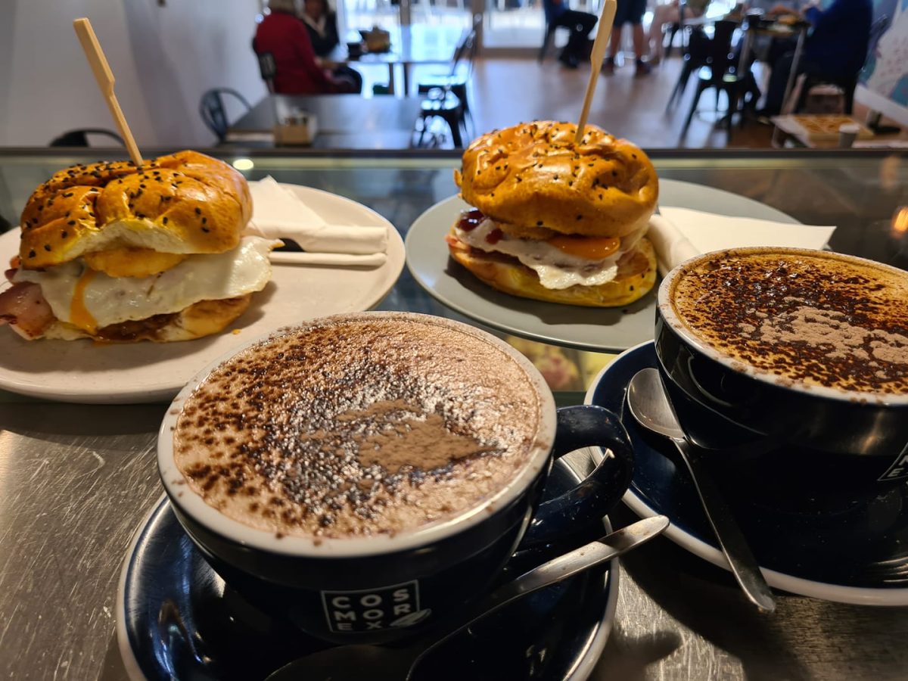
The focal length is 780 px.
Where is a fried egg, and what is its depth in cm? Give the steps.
Position in the image: (153, 290)
Edge pixels: (13, 280), (269, 268)
Span in the image = sqrt((269 - 13)**2 + (280 - 268)**2) = 256 px
Physical span ~ 12.1 cm
Depth = focal length * physical span / span in the image = 780 * 12.1 / 256 = 36.9 cm
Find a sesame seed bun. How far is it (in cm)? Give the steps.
Position in the image: (135, 214)
Edge pixels: (23, 228), (250, 198)
Span in the image = sqrt((250 - 23)**2 + (228 - 198)**2) = 229 px
Physical span ~ 10.8 cm
Depth = focal length * physical span / span in the image = 780 * 10.8 / 229 = 36.8 cm
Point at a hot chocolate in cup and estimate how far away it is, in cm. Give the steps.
Position in the image: (376, 468)
Edge pixels: (162, 480), (630, 458)
Span in the image = sqrt((630 - 162)**2 + (480 - 458)**2) = 469 px
Physical span ~ 12.7 cm
Depth = focal length * physical span / span in the image = 780 * 12.7 / 469 = 21.1 cm
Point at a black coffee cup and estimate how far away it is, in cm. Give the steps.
Position in the image: (419, 555)
Edge pixels: (219, 573), (630, 476)
Span in the image = sqrt((630 - 219)**2 + (573 - 476)**2) = 422 px
Physical span ~ 10.9 cm
Depth = focal length * physical span / span in the image = 780 * 10.9 / 422 = 20.1 cm
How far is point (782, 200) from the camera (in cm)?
47.2
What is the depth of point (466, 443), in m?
0.214
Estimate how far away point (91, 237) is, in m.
0.357
